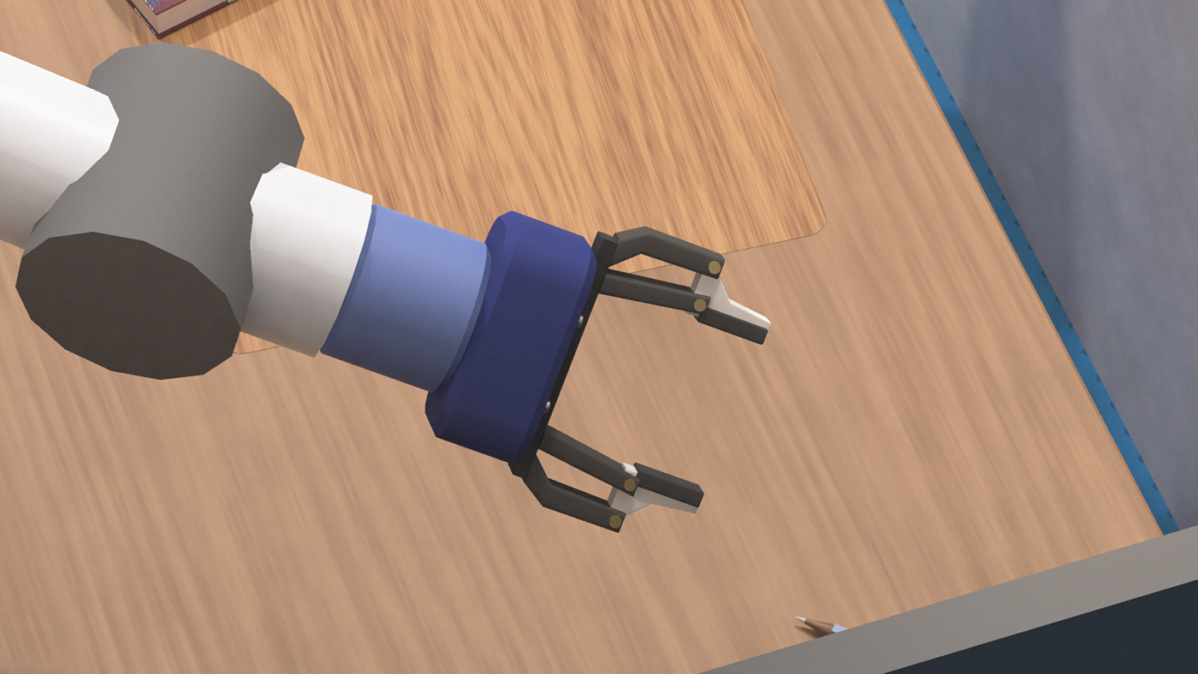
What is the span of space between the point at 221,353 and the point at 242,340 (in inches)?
10.72

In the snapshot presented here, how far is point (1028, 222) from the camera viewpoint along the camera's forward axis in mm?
2931

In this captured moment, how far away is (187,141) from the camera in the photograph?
175.3cm

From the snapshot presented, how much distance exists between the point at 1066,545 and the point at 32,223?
0.469 meters

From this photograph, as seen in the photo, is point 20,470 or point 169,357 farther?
point 20,470

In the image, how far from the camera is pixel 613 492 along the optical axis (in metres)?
1.824

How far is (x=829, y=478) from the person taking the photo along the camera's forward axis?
2.000 m

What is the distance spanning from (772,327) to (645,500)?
0.241 metres

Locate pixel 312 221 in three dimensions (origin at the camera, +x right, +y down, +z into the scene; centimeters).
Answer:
(-10.3, -4.2, 176.6)

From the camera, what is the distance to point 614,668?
194.3 cm

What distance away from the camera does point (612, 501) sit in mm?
1821

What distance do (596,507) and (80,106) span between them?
0.798 feet

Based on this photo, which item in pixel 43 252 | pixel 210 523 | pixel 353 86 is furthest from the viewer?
pixel 353 86

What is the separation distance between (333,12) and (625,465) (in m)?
0.399

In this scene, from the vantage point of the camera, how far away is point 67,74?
6.977 feet

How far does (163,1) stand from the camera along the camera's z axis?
2.130 metres

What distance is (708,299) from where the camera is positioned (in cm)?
180.7

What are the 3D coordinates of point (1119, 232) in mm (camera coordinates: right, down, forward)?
(296, -60, 2774)

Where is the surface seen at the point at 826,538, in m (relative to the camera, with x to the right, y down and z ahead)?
(0.092, 0.082, 1.982)

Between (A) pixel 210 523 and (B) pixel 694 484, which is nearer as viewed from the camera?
(B) pixel 694 484

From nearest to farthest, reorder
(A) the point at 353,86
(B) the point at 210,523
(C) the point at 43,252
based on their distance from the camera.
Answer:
(C) the point at 43,252
(B) the point at 210,523
(A) the point at 353,86

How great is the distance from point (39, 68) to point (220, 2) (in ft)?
1.263
